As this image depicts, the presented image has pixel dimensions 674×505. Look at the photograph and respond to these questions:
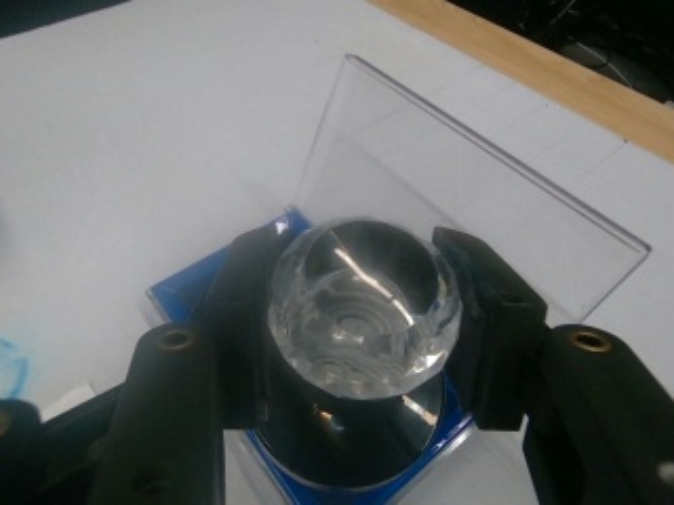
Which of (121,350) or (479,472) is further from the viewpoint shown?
(121,350)

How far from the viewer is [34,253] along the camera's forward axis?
0.773ft

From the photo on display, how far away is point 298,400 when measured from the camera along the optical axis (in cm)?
9.6

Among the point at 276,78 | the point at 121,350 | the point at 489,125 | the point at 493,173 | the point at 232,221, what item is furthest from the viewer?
the point at 276,78

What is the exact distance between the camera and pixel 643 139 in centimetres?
34.6

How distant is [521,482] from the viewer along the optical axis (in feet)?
0.60

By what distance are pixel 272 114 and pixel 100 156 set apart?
4.58 inches

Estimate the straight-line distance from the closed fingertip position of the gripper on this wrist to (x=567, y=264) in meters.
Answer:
0.09

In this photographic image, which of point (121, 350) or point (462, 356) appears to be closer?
point (462, 356)

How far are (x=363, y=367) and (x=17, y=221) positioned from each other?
250 millimetres

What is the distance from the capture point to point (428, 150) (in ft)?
0.60

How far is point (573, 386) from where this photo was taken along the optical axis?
64 millimetres

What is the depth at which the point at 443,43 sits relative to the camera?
1.267 ft

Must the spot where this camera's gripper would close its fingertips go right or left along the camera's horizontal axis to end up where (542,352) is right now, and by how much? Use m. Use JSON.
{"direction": "right", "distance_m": 0.030}

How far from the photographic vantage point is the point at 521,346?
8.0 cm

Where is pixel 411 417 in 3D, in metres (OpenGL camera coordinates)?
(0.016, -0.035, -0.097)

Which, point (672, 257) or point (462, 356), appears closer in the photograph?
point (462, 356)

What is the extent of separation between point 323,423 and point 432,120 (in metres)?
0.13

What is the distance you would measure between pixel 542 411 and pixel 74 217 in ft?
0.85

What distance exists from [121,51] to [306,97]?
0.530 feet

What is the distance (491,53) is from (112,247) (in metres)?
0.35

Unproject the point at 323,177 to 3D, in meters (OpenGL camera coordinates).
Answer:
(-0.007, 0.037, -0.228)

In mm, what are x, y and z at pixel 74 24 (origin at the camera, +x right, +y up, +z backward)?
(-227, 198, -384)

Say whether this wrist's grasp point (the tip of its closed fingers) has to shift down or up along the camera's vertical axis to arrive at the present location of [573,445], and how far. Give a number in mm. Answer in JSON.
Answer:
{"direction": "down", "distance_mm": 17}

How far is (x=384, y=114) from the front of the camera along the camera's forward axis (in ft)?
0.63

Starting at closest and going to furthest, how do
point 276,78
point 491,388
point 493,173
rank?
point 491,388 → point 493,173 → point 276,78

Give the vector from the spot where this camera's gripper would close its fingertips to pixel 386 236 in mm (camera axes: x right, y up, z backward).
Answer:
(6, 12, 21)
